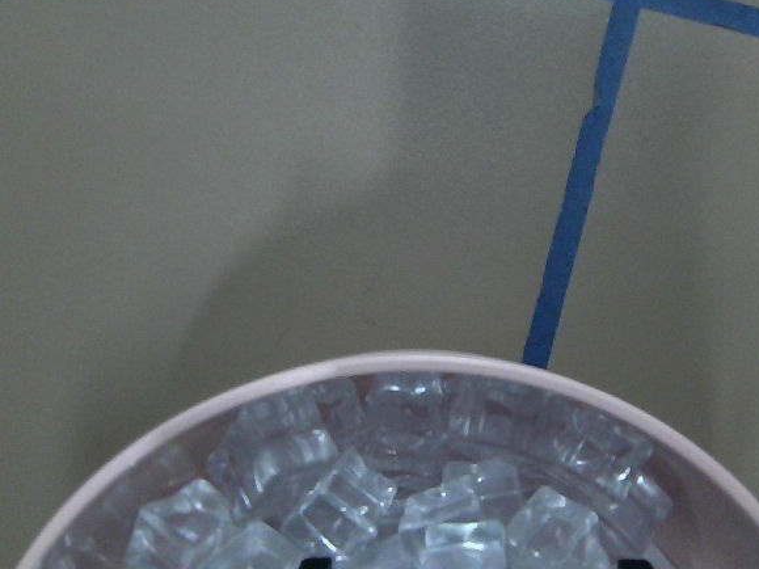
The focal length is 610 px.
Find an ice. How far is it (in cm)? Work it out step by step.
Position in the image: (552, 535)
Edge pixels: (507, 527), (597, 527)
Size in the image = 597 − 507 = 90 px
Physical size ≈ 2.5 cm
Depth = focal length × physical size ÷ size in the image = 610 × 2.5 ÷ 90 = 16.9 cm
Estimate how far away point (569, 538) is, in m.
0.167
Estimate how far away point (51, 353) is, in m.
0.225
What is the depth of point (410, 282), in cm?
22.5
